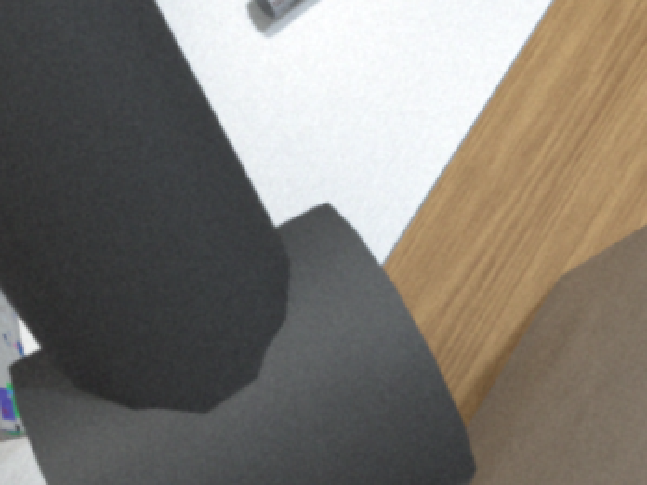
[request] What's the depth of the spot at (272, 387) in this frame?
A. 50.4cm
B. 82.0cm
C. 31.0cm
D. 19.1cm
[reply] C
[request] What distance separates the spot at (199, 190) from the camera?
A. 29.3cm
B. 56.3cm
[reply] A
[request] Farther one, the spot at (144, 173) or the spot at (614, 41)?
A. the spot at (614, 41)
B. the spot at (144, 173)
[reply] A
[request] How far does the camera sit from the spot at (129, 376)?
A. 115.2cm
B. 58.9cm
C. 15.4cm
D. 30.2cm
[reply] D
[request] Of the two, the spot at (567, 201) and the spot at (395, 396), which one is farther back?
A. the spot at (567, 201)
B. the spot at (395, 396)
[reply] A
